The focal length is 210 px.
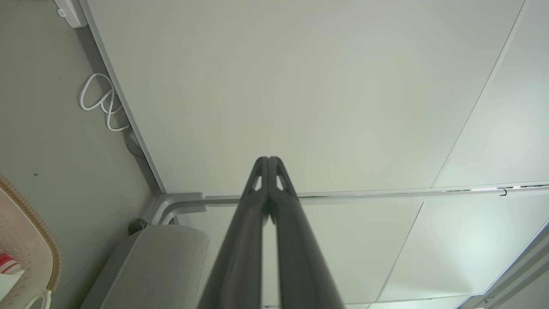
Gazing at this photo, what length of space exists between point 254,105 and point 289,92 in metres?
0.120

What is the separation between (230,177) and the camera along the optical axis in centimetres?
84.7

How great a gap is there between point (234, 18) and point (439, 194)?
3.485 feet

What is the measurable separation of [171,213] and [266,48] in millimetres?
786

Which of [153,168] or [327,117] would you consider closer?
[327,117]

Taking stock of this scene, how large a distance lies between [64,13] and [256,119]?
23.56 inches

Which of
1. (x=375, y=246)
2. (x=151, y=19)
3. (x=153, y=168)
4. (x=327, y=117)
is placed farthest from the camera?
(x=375, y=246)

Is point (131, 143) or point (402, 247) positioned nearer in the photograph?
point (131, 143)

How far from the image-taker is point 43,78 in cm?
47.9

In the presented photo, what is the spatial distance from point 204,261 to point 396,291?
1424mm

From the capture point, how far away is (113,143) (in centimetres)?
70.7

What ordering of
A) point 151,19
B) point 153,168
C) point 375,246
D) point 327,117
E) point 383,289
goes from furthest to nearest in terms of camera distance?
point 383,289, point 375,246, point 153,168, point 327,117, point 151,19

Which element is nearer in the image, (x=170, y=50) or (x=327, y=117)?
(x=170, y=50)

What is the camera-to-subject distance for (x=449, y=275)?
1.292 meters

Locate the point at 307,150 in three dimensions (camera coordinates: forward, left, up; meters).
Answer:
(0.785, -0.124, -0.008)

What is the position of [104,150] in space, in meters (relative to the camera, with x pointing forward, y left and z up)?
(0.666, 0.555, -0.007)

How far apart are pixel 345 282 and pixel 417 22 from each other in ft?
4.611

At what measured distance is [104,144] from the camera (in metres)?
0.667

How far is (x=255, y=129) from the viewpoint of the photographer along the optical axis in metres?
0.732

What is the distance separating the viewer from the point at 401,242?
1.092 m

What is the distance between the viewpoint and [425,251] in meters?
1.133

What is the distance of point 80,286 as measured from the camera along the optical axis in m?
0.540

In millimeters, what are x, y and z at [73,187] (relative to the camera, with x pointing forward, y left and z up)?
(548, 549, -106)
